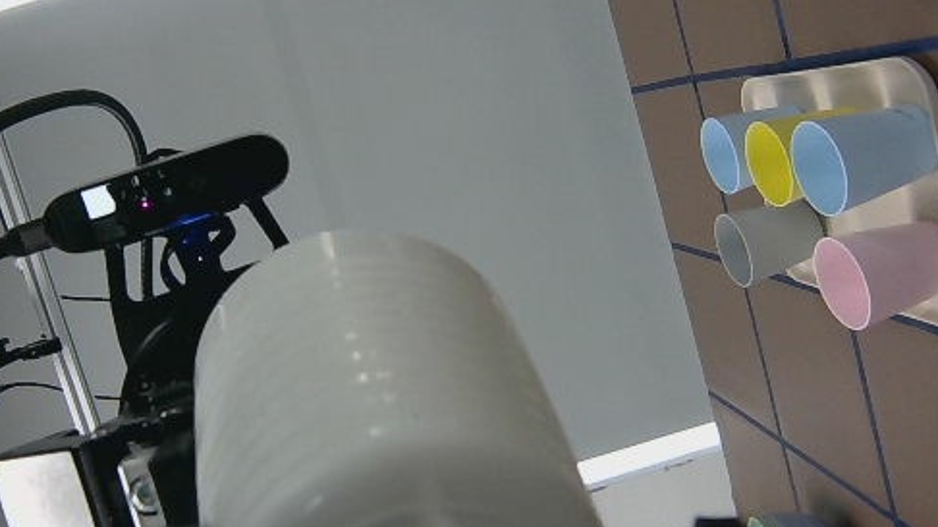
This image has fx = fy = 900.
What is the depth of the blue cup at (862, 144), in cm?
68.6
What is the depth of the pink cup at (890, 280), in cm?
69.3
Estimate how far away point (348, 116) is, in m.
2.372
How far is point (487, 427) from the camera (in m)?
0.131
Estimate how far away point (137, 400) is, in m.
0.282
